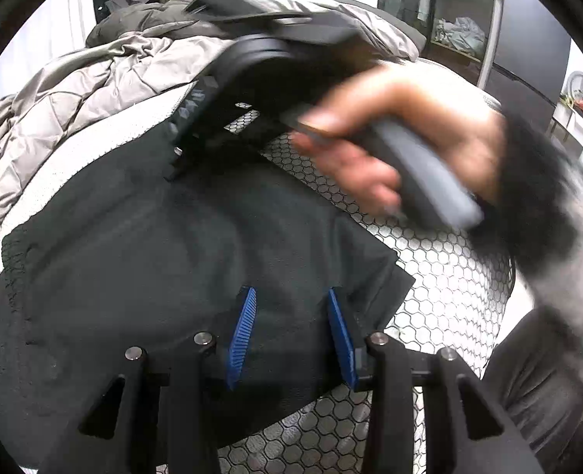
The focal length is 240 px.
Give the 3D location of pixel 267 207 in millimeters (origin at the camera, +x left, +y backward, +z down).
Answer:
(16, -162, -20)

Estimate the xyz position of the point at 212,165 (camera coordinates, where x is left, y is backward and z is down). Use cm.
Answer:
(6.5, -18.2, -5.9)

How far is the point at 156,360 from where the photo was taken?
0.212 feet

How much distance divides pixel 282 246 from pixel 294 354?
66 millimetres

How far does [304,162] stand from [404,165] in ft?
0.33

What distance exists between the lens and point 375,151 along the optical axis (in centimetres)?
11.6

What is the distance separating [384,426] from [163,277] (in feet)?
0.46

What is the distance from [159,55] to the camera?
1.253ft

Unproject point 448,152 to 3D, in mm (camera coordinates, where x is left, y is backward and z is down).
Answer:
(-83, -100, -45)

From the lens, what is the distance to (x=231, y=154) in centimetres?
18.7

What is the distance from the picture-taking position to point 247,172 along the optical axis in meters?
0.18

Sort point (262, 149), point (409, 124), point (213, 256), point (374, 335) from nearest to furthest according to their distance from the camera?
point (374, 335), point (409, 124), point (213, 256), point (262, 149)

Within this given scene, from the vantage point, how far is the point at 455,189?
0.10 metres

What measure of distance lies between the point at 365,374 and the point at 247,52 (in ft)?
0.47

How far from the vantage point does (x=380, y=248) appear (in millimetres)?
145

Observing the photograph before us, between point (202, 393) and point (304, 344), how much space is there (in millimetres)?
71

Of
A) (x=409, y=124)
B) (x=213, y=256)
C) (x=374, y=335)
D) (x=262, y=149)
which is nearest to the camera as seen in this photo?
(x=374, y=335)

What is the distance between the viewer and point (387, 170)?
0.368 ft

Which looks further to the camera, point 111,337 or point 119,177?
point 119,177

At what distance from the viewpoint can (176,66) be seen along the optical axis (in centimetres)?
39.2

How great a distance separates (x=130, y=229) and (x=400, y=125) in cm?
19.7

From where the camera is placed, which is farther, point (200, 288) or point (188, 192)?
point (188, 192)

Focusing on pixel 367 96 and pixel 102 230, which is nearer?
pixel 367 96
